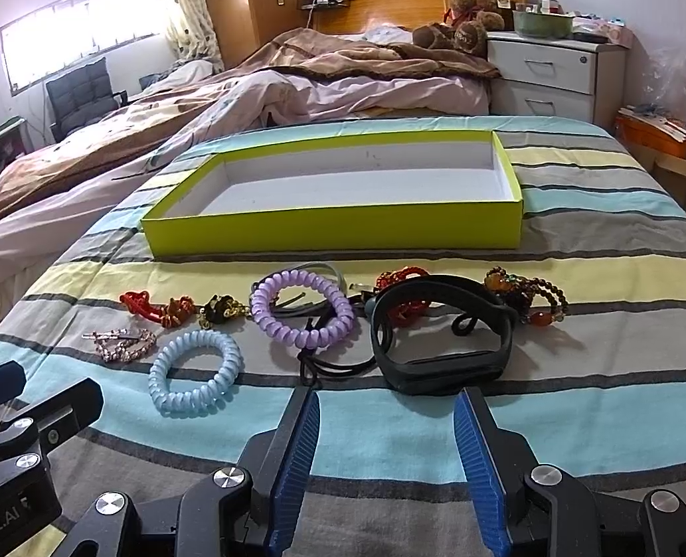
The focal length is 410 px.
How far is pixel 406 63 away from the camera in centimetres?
120.9

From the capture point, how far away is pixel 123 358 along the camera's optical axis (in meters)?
0.219

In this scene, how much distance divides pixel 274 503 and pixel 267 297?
0.147m

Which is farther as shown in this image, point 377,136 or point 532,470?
point 377,136

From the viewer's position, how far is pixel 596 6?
1.119 m

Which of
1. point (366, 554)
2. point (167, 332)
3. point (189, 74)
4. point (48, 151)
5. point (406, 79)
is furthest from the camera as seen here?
point (189, 74)

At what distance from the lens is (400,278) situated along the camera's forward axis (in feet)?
0.680

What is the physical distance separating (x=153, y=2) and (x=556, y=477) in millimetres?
3363

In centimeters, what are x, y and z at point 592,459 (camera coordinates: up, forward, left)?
(-7.0, 12.5, -9.5)

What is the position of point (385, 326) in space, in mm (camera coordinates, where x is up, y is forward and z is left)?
(-24, 201, -21)

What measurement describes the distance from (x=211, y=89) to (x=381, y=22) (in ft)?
3.293

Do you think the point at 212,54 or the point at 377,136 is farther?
the point at 212,54

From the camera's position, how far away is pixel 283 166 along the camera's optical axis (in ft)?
1.305

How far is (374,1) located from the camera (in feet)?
6.202

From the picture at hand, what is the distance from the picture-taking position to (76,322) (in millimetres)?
256

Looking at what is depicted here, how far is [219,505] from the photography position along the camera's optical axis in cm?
6.9

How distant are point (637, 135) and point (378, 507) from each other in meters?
1.518

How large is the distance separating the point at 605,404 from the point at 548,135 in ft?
1.188

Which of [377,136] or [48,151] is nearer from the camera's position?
[377,136]

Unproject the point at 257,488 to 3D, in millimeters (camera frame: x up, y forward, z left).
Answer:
(-43, 75, 18)

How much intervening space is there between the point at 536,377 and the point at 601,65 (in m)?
1.287

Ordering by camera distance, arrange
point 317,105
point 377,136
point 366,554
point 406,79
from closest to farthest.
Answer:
point 366,554, point 377,136, point 317,105, point 406,79

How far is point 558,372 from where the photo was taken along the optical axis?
0.535ft
